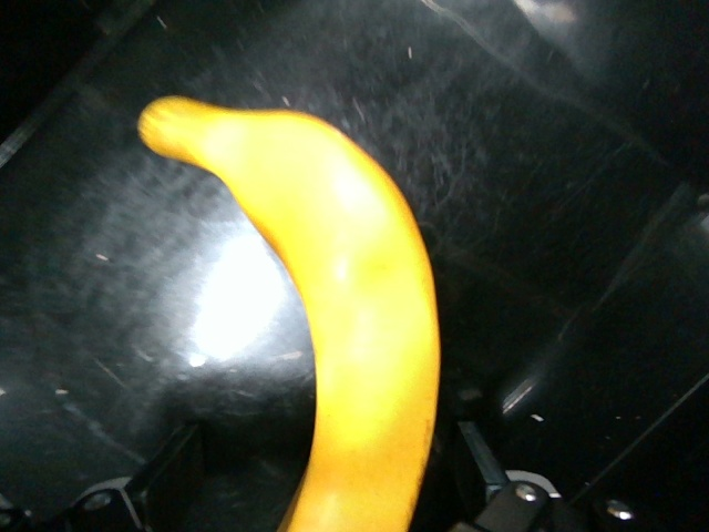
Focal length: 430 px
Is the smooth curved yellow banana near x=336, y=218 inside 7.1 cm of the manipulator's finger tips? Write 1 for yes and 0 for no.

0

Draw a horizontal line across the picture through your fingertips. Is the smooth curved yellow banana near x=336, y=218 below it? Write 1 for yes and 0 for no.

0

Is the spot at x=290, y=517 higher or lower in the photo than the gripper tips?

lower

